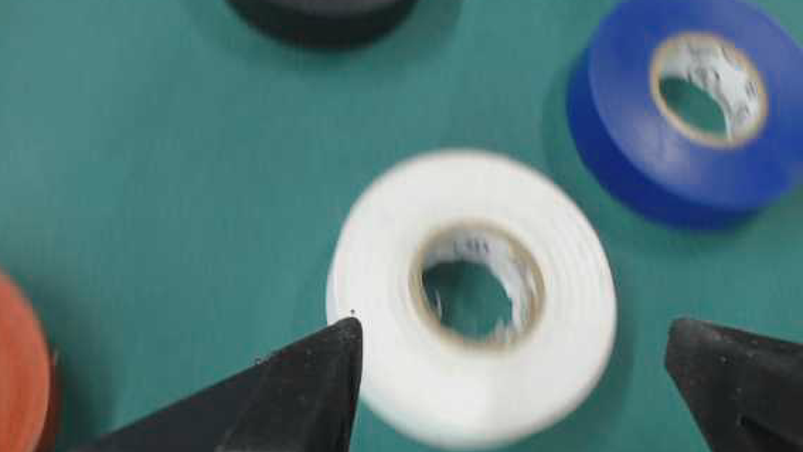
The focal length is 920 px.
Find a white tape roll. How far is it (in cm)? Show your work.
Location: (458, 393)
Opposite edges: (409, 161), (532, 432)
Apparent span = sqrt((532 - 409)**2 + (432 - 161)**2) = 298 px
Real span ~ 7.9 cm
Depth = focal length * real span / apparent span = 920 * 7.9 / 298 = 24.4 cm
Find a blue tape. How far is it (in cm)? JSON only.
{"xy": [681, 180], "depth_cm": 25.9}
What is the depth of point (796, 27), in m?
0.31
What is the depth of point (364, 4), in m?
0.27
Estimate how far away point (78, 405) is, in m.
0.24
